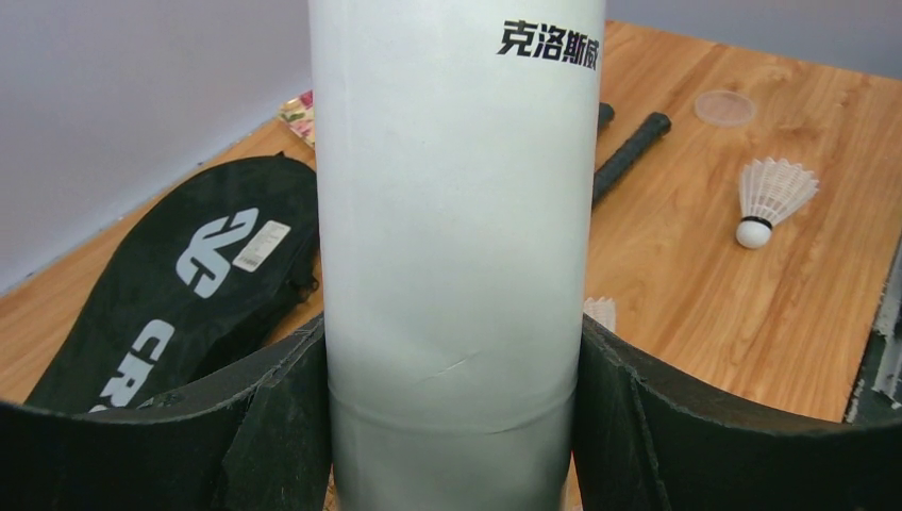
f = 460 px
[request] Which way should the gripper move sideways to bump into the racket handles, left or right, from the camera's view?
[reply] right
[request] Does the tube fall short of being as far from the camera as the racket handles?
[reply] yes
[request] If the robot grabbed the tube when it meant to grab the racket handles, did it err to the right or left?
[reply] left
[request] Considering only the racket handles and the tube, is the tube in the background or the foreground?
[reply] the foreground
